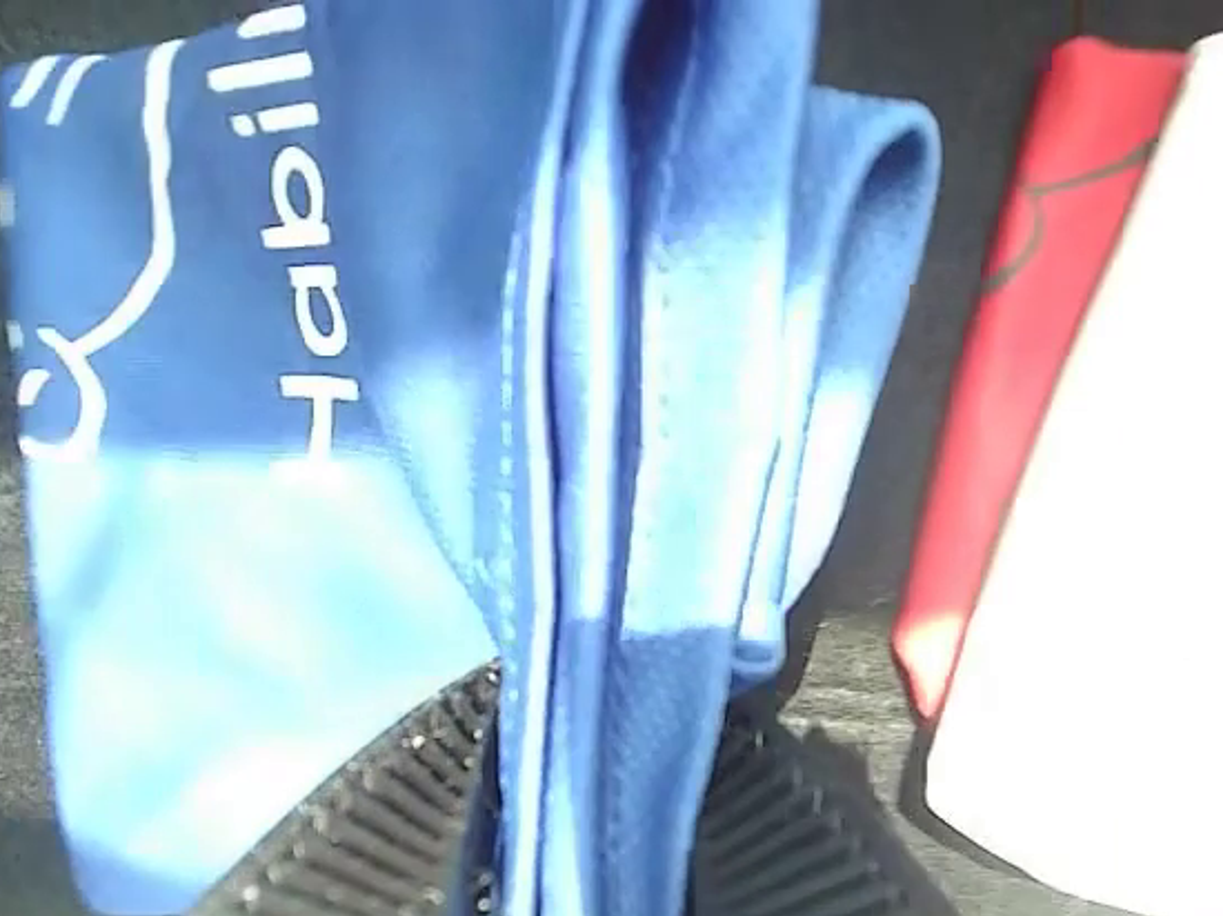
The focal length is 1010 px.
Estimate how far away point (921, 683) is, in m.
0.21
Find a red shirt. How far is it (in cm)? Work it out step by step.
Location: (1037, 334)
Edges: (893, 649), (1123, 49)
Span in the image = sqrt((1123 - 893)^2 + (649 - 49)^2) = 643 px
Physical span: about 12.2 cm
Distance from the camera = focal length * physical span / span in the image = 1010 * 12.2 / 643 = 19.2 cm
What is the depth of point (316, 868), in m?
0.09
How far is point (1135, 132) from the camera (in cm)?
18.3
